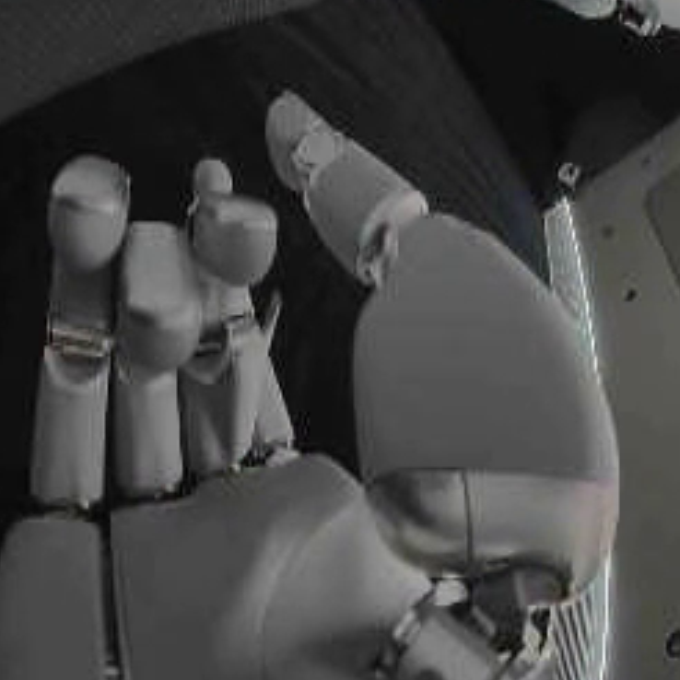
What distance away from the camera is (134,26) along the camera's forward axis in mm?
244

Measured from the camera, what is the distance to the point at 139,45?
0.891ft

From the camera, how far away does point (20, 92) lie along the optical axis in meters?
0.18

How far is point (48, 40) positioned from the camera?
0.563 ft
